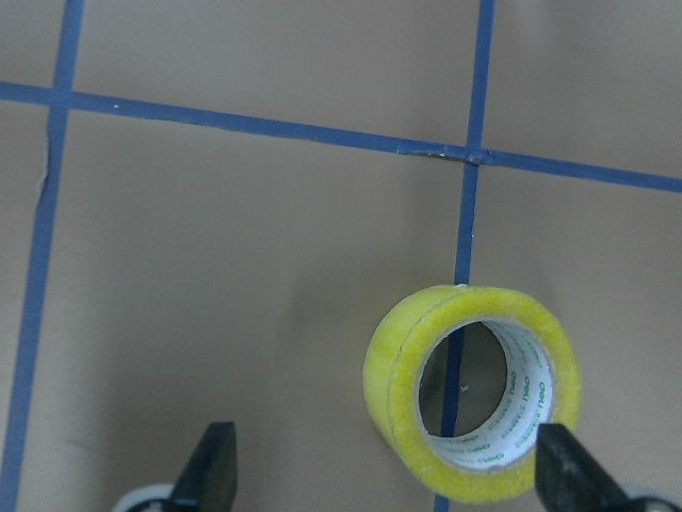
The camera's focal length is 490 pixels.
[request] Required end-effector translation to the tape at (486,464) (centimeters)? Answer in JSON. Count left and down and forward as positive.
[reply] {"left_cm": -6.4, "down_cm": 6.6, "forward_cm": 10.0}
